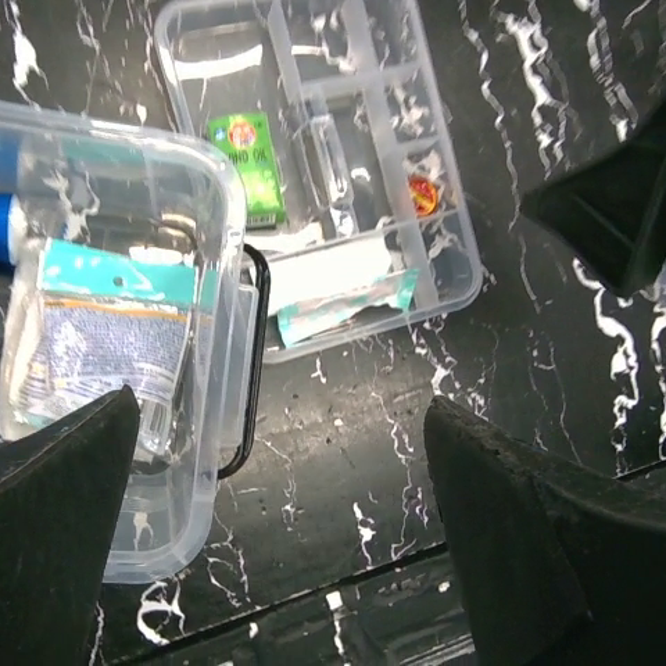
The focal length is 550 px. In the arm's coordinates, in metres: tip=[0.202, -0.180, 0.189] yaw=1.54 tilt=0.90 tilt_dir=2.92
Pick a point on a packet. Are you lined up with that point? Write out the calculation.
Packet: at (97, 319)
Going straight down, the gripper lands at: (240, 385)
Offset right in the picture ≈ -0.061 m
Offset up in the picture ≈ 0.027 m
Picture right, in the arm's axes = (cos(yaw), sin(yaw)) = (cos(1.54), sin(1.54)) = (0.031, 1.000)
Picture up, in the arm's axes = (-sin(yaw), cos(yaw)) = (-1.000, 0.031)
Move = offset right * picture right + offset up * picture up = -0.061 * (0.031, 1.000) + 0.027 * (-1.000, 0.031) = (-0.029, -0.060) m
New position = tip + move = (0.202, -0.180) + (-0.029, -0.060) = (0.173, -0.240) m
Length of the move = sqrt((-0.029)^2 + (-0.060)^2) = 0.067 m
Lined up (within 0.02 m)? 0.067 >= 0.02, so no
